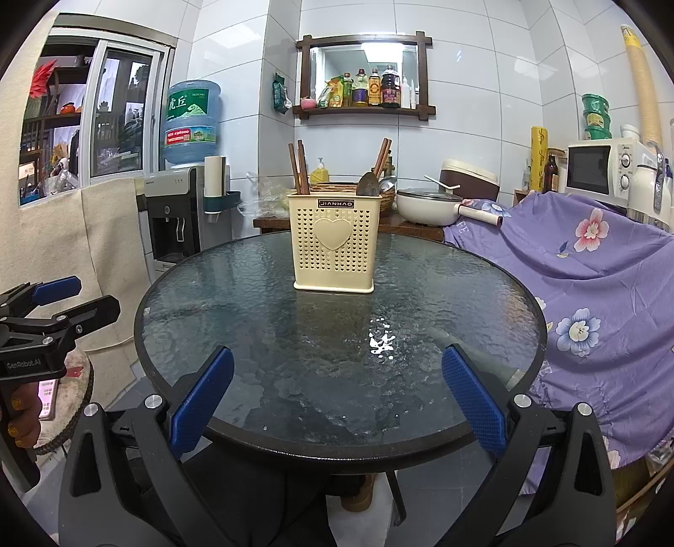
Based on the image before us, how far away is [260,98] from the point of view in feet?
3.115

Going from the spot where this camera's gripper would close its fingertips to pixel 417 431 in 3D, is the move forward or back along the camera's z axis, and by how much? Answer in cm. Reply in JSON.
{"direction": "forward", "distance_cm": 5.1}

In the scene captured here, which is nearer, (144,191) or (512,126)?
(144,191)

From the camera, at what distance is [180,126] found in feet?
2.683

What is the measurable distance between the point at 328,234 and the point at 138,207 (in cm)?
107.1

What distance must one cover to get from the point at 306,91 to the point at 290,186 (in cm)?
58.1

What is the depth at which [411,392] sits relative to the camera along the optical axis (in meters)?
0.225

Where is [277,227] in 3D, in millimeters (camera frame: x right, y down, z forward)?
(-252, -186, 1077)

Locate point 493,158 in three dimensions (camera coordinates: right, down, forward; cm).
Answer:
(86.5, -61.7, 114.0)

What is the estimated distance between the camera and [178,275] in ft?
1.590

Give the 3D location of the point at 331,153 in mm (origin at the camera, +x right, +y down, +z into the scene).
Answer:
(-30, -660, 1353)

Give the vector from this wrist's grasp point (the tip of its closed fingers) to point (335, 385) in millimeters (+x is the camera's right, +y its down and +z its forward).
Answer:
(-2, 76, 108)

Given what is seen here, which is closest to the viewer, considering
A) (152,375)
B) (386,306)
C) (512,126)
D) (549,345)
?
(152,375)

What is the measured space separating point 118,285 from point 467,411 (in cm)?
126.7

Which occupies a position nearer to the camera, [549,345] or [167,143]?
[549,345]

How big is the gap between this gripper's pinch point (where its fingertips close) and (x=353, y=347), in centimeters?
17.6

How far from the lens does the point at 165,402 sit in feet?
0.217

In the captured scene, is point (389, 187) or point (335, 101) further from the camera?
point (335, 101)

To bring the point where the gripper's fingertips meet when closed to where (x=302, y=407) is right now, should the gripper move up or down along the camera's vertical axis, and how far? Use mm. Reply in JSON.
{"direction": "down", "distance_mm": 86}

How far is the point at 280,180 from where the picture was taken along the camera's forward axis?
1.282 m

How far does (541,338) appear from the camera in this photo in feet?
0.921

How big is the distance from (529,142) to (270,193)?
144.9 centimetres

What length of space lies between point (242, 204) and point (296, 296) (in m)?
0.849

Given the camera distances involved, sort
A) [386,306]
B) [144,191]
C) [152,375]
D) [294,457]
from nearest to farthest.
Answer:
[294,457] → [152,375] → [386,306] → [144,191]

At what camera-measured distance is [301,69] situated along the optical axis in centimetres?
116.7

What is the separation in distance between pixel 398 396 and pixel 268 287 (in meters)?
0.301

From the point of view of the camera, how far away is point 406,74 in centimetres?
109.3
